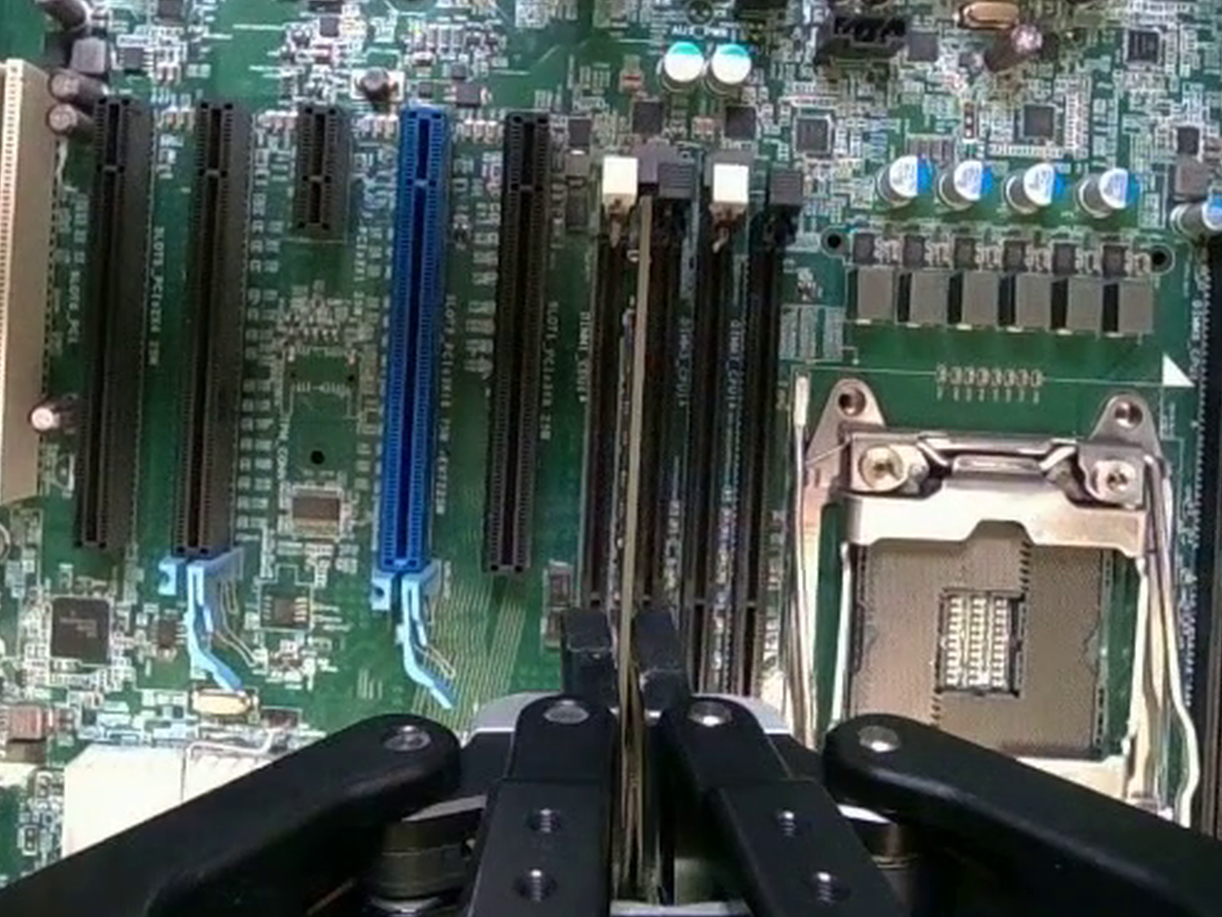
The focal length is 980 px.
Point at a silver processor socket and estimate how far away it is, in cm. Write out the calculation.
Pixel: (987, 598)
Opposite edges: (797, 569), (1174, 603)
Size in the image = √((1174 − 797)² + (603 − 569)²) = 379 px
Real size ≈ 7.4 cm
Depth = focal length × real size ÷ size in the image = 980 × 7.4 ÷ 379 = 19.1 cm
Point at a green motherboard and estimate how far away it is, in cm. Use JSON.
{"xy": [306, 477], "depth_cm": 19.8}
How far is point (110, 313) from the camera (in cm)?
19.1
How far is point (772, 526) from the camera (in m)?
0.19
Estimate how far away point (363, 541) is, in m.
0.20
